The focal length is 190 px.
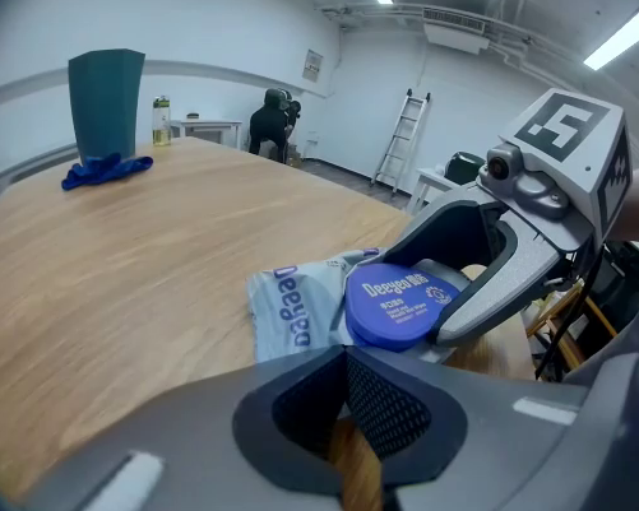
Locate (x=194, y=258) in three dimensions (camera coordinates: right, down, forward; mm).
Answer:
(-112, 3, 160)

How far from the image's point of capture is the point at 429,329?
99 millimetres

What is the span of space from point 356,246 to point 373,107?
3971 mm

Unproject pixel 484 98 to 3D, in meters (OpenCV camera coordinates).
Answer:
(2.517, -2.516, 1.842)

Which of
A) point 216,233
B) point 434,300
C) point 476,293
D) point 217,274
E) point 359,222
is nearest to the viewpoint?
point 476,293

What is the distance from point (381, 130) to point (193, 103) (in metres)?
3.037

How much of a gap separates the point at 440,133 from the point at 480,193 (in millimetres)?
3619

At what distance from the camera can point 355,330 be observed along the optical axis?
0.114 m

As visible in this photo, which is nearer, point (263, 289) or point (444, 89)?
point (263, 289)

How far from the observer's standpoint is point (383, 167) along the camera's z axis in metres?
3.278

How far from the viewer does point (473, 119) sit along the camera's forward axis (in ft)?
6.844

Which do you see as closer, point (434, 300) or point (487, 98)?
point (434, 300)

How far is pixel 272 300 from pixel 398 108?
3942 millimetres

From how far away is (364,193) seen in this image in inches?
113.83

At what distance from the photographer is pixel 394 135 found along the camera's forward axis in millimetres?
2876

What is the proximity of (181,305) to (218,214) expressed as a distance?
13.7 centimetres

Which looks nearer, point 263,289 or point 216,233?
point 263,289

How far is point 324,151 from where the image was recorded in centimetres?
388.4

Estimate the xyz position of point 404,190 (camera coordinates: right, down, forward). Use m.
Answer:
(1.569, -1.220, 3.240)

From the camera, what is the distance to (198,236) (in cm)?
18.5

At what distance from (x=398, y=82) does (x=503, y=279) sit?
161.78 inches

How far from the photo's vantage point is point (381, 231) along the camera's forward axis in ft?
0.866

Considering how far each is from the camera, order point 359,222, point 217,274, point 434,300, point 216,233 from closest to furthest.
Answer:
point 434,300, point 217,274, point 216,233, point 359,222
